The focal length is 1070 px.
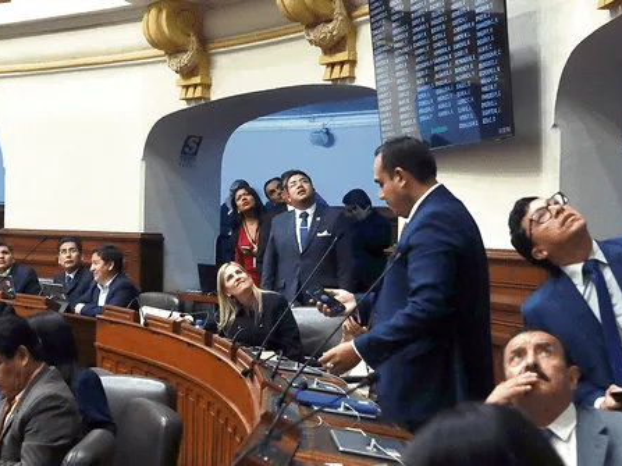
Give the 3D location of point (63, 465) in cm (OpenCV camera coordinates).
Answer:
(-65, 61, 281)

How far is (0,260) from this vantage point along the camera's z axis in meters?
7.30

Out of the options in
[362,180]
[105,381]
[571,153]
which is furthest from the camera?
[362,180]

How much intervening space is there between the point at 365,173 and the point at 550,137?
21.7 ft

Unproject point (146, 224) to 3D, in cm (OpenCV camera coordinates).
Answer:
(-128, -7, 831)

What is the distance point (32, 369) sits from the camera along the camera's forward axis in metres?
3.09

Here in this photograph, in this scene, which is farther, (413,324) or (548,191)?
(548,191)

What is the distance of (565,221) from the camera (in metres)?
2.77

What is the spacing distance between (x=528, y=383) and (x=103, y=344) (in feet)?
13.1

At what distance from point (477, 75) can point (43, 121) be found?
5.16m

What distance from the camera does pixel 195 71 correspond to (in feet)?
25.2

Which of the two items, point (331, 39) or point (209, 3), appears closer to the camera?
point (331, 39)

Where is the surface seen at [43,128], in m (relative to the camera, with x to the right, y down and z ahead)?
(-2.23, -0.87, 8.87)

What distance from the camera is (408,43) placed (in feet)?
16.9

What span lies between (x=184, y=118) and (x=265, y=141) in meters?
3.72

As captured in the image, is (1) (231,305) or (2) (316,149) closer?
(1) (231,305)

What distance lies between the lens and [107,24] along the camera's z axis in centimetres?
839

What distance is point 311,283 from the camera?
19.0 feet

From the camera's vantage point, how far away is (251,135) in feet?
39.3

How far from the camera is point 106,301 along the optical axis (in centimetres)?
640

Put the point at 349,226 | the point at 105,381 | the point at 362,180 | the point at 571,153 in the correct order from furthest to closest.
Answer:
the point at 362,180 → the point at 349,226 → the point at 571,153 → the point at 105,381

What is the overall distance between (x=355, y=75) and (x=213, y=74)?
1.66 metres

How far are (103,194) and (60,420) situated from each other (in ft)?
18.7
